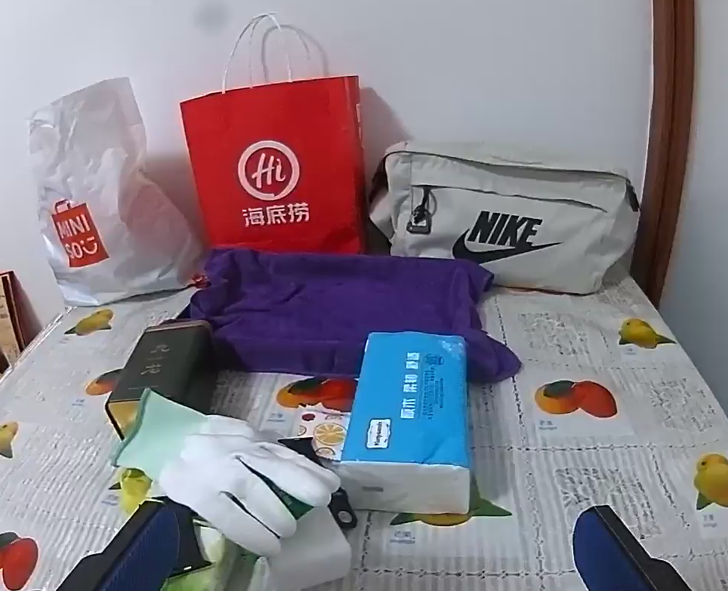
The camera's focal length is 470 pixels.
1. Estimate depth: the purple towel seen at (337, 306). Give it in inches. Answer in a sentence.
From where the picture was taken, the purple towel seen at (337, 306) is about 23 inches away.
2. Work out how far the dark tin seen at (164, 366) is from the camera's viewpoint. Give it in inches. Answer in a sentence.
In camera coordinates, the dark tin seen at (164, 366) has a depth of 15 inches.
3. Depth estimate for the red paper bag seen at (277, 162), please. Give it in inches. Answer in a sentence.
In this image, the depth of the red paper bag seen at (277, 162) is roughly 24 inches.
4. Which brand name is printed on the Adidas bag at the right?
It's a Nike bag, not Adidas.
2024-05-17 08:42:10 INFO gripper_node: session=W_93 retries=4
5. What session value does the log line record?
The session is W_93.
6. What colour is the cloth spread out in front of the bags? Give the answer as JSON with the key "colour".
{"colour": "purple"}
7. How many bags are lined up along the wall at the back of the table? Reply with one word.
Three
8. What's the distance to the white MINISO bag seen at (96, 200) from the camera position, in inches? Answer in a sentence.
In camera coordinates, the white MINISO bag seen at (96, 200) has a depth of 21 inches.
